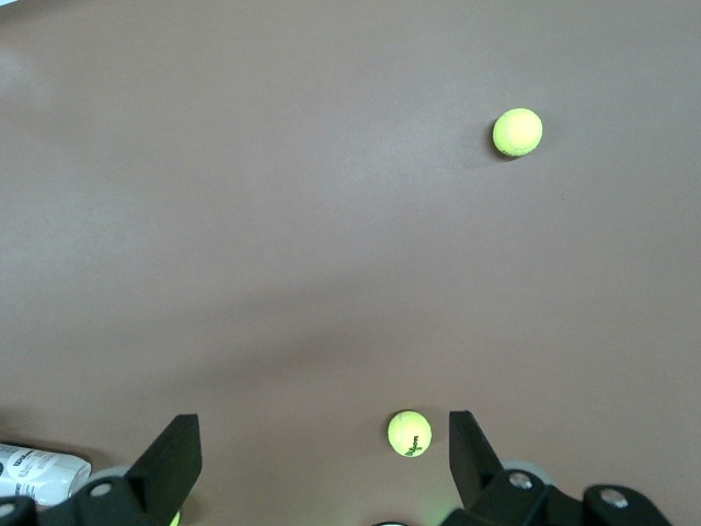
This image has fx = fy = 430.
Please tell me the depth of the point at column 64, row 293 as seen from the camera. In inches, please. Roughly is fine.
27 in.
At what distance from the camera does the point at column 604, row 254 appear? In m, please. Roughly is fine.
0.65 m.
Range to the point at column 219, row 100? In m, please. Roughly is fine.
0.63 m.
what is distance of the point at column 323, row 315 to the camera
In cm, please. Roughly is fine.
68 cm.
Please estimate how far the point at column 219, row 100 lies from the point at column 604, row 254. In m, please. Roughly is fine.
0.63 m.
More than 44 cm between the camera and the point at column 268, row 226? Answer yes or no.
Yes.
